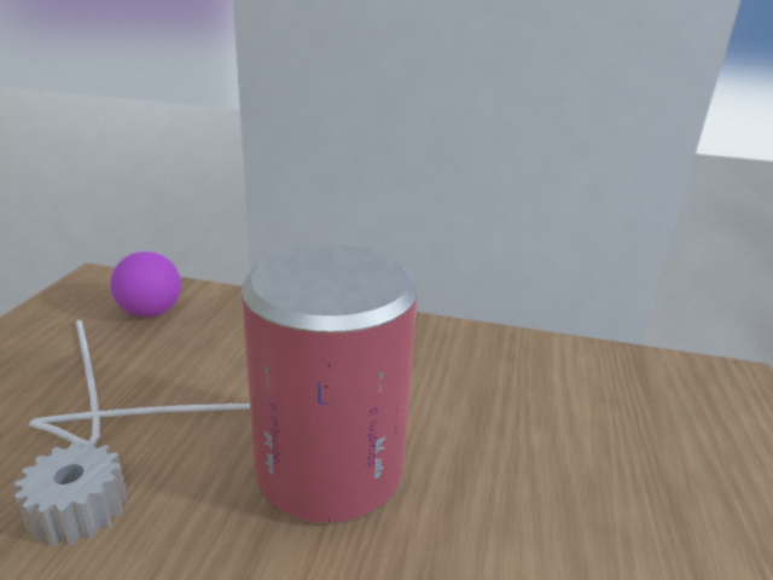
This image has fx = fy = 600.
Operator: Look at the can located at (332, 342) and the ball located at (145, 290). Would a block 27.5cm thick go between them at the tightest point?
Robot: No
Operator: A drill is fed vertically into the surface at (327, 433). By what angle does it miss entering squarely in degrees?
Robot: 90
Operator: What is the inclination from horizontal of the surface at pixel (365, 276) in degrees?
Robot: 0
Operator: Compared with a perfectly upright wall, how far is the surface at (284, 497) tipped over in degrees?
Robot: 0
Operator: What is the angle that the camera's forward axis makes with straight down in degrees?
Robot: 62
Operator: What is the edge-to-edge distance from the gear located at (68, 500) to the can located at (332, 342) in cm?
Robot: 5.9
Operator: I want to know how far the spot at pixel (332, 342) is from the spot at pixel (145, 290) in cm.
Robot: 22.5
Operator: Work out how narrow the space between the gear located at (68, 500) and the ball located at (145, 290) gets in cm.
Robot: 13.5
